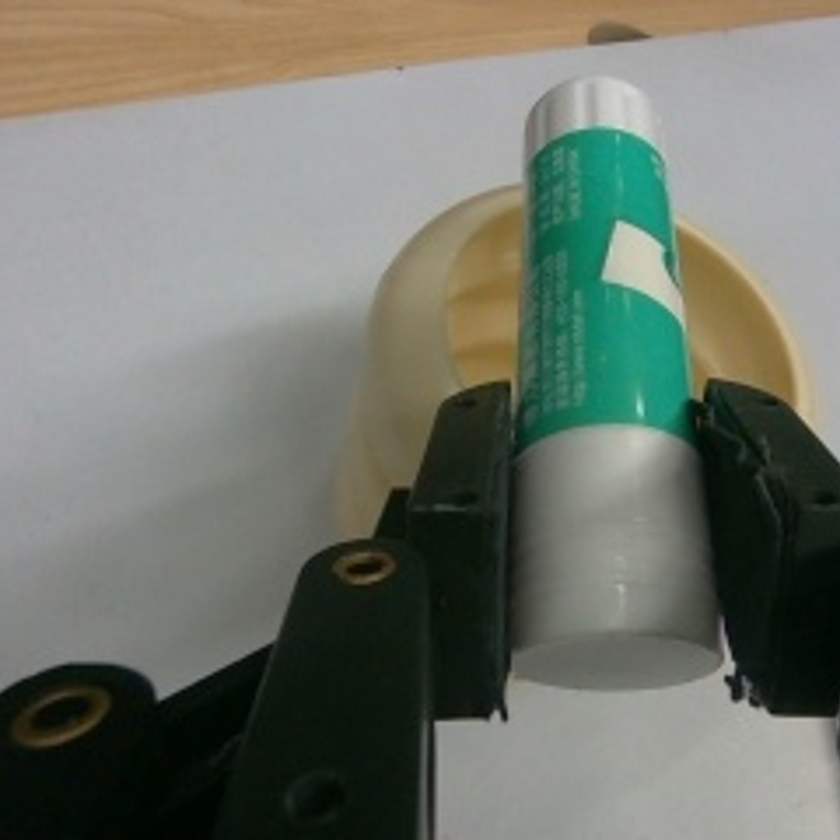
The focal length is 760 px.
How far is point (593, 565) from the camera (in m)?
0.084
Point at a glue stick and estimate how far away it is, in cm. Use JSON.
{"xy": [610, 551], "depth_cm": 8.5}
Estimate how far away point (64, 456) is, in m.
0.205
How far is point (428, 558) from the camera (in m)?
0.076
